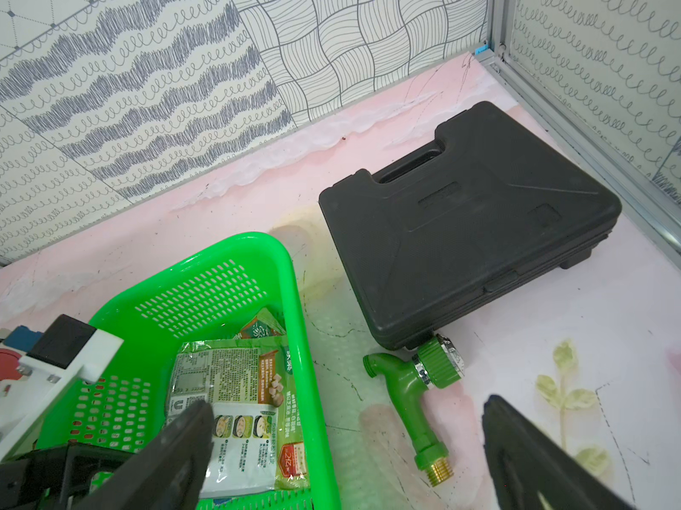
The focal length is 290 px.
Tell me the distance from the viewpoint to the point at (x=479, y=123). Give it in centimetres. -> Approximately 31.5 cm.
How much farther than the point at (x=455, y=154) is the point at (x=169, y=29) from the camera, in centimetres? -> Approximately 12.1 cm.
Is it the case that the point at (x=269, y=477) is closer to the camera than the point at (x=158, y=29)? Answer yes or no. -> Yes.
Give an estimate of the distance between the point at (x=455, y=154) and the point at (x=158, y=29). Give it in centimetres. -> Approximately 46.7 cm.
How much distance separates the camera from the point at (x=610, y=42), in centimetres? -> Approximately 32.2 cm.
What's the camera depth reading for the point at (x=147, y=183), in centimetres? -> Approximately 61.9 cm.
